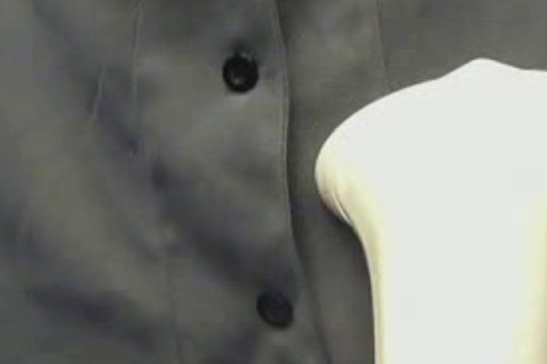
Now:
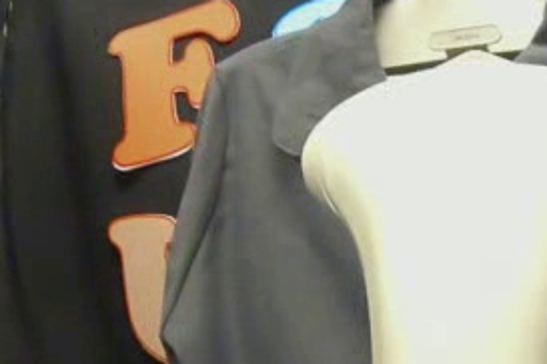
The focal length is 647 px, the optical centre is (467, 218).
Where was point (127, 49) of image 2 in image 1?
out of view
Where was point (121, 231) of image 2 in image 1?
hidden
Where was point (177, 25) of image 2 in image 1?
out of view
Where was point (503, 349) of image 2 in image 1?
moved
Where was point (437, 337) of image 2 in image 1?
moved
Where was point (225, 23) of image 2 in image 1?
out of view
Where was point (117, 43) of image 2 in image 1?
out of view
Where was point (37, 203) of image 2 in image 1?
out of view
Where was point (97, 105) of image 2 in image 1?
out of view
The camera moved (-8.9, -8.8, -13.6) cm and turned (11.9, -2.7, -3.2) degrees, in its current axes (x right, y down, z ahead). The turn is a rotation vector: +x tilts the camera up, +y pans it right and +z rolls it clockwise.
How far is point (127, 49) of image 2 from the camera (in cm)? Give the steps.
Match in image 1: out of view, so can't triangulate
Depth ≈ 109.5 cm
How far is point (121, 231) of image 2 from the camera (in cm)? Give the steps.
Match in image 1: hidden, so can't triangulate
Depth ≈ 110.5 cm
